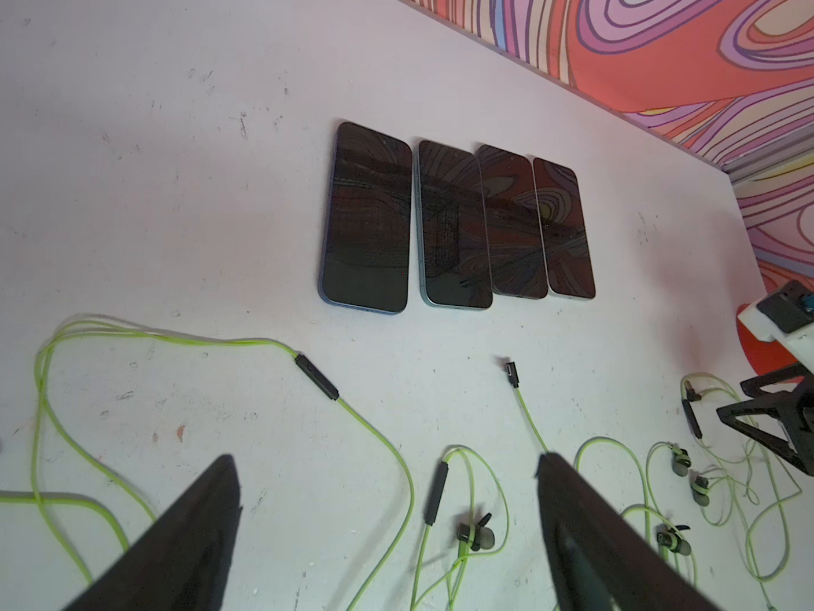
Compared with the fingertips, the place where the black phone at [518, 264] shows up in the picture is higher.
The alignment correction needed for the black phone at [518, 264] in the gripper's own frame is 127 mm right and 87 mm down.
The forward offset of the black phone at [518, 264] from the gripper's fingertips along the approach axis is 270 mm.
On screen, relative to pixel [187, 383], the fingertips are lower.
